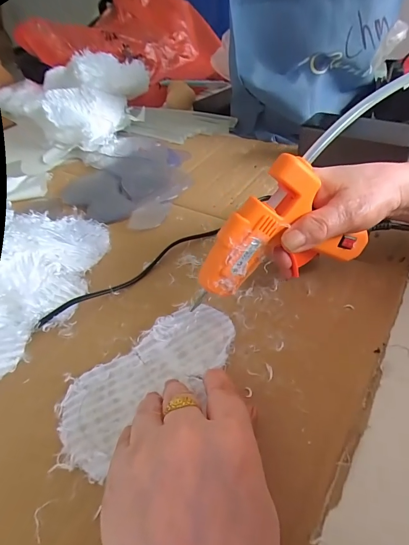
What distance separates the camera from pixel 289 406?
21.8 centimetres

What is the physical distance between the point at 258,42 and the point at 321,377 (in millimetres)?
409

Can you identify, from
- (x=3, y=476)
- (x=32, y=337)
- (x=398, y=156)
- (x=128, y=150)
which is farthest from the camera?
(x=128, y=150)

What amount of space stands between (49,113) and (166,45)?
1.363ft

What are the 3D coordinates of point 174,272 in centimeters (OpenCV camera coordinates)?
(-2.9, 0.0, 31.8)

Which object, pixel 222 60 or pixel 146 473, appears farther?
pixel 222 60

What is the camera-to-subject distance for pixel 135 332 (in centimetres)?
27.5

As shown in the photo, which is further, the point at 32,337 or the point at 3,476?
the point at 32,337

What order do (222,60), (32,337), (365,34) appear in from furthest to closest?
(222,60) > (365,34) > (32,337)

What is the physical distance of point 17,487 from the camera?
0.203 m

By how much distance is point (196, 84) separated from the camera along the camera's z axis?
0.705 m

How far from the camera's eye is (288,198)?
0.238 m

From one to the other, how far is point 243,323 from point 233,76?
0.386 m

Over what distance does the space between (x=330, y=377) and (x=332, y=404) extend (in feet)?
0.063

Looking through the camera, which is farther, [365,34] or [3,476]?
[365,34]

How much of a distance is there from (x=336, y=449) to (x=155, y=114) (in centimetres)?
59.6

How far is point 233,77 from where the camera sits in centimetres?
48.0

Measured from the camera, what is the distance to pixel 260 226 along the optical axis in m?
0.233

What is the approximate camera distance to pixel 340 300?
10.84 inches

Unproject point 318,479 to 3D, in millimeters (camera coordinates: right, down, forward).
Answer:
(65, 118, 190)

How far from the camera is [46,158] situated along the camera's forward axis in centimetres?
57.4

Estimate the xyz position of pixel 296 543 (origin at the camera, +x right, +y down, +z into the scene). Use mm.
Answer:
(47, 139, 170)

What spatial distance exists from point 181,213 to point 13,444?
273mm
